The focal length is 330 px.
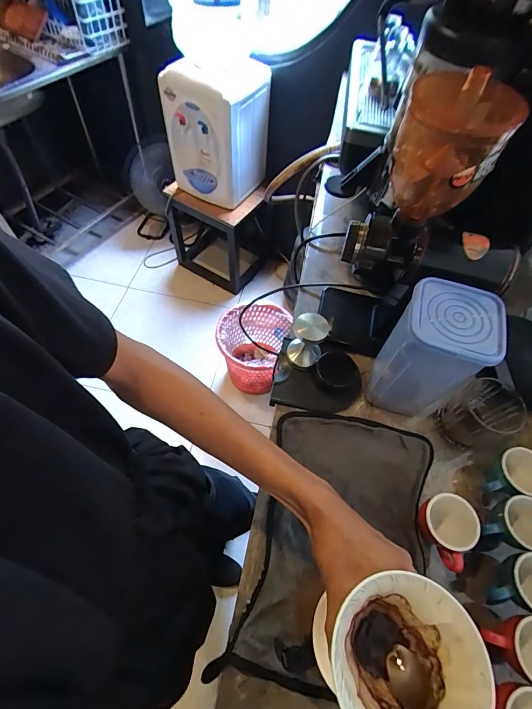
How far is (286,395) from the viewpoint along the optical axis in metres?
0.52

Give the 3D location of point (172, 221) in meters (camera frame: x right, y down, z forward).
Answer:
(-0.472, -0.663, 1.708)

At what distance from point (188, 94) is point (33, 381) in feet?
4.59

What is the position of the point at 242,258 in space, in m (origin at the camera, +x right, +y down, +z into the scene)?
(-0.141, -0.560, 1.996)

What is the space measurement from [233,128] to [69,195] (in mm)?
1291

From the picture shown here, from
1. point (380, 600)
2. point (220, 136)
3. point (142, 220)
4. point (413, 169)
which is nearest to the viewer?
point (380, 600)

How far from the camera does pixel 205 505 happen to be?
1.587 ft

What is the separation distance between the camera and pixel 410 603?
260 millimetres

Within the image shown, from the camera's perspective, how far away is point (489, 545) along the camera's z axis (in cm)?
44.8

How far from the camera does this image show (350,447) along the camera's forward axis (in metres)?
0.49

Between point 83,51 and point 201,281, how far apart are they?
1.01 m

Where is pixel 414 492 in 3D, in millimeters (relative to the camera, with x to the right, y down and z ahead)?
(211, 197, 461)

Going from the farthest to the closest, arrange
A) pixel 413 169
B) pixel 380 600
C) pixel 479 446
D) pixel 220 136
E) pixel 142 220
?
pixel 142 220
pixel 220 136
pixel 479 446
pixel 413 169
pixel 380 600

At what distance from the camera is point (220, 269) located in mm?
1928

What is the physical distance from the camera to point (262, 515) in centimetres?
43.5

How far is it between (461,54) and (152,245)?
1.92m

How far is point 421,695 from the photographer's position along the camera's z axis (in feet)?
0.80

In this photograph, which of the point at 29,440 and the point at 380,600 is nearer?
the point at 29,440

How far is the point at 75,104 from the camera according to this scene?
1710 mm

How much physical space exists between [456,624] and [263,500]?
0.25 m

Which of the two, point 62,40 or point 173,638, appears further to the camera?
point 62,40

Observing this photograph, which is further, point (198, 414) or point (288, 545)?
point (288, 545)

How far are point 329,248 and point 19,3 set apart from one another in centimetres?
162.0
